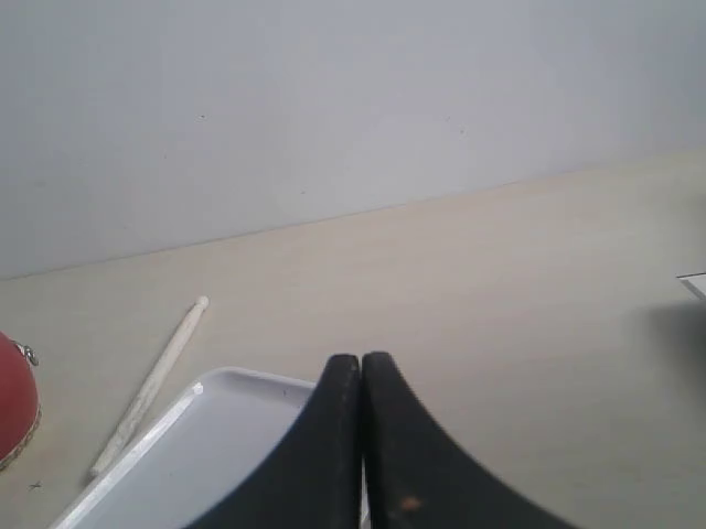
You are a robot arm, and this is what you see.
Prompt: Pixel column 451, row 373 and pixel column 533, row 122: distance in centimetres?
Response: 35.6

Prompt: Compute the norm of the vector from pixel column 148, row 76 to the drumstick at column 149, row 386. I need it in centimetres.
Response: 34.2

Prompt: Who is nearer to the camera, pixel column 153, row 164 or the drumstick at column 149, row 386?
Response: drumstick at column 149, row 386

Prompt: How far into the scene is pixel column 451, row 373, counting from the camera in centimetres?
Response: 40.6

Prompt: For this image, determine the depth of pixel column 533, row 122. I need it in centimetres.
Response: 63.4

